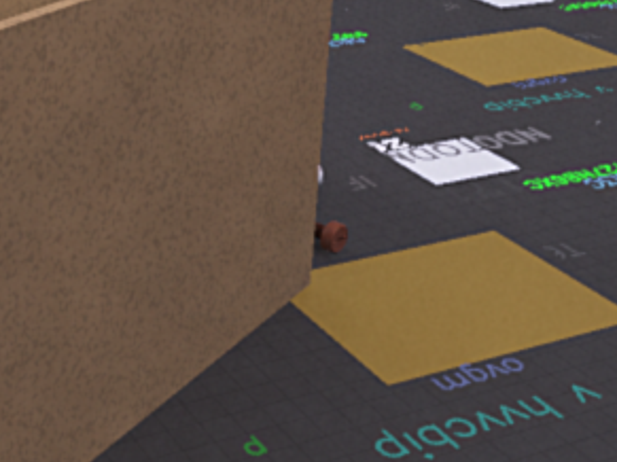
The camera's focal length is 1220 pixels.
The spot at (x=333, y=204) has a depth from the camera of 33.3 inches.
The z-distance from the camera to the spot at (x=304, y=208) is 27.6 inches.
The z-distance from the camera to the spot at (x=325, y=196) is 33.7 inches.
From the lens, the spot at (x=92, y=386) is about 21.6 inches away.
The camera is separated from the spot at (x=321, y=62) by 26.4 inches.
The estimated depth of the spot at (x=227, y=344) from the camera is 26.0 inches.
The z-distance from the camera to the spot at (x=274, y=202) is 26.2 inches.
